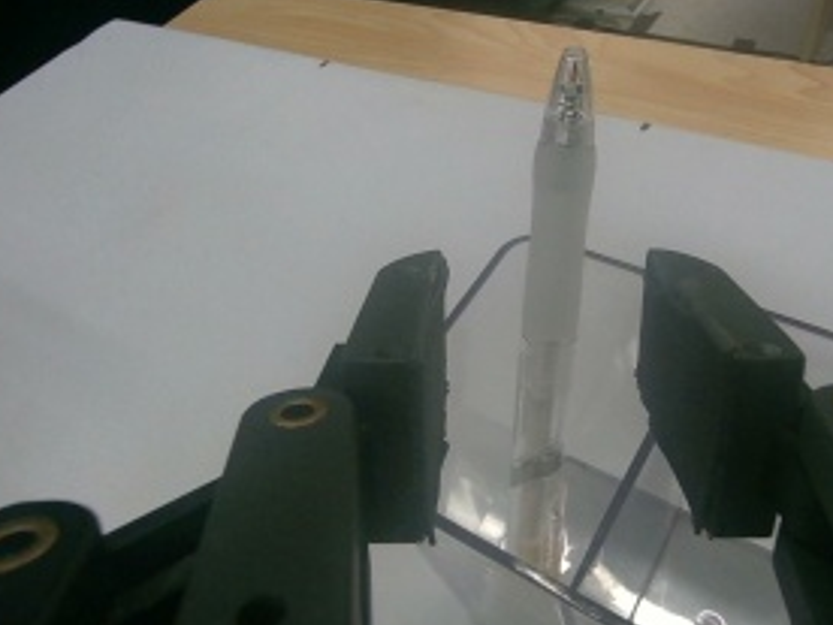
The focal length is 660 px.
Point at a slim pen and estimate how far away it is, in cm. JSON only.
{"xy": [559, 237], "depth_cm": 12.2}
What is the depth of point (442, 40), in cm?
42.8
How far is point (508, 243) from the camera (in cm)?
28.2
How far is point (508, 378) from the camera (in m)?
0.240
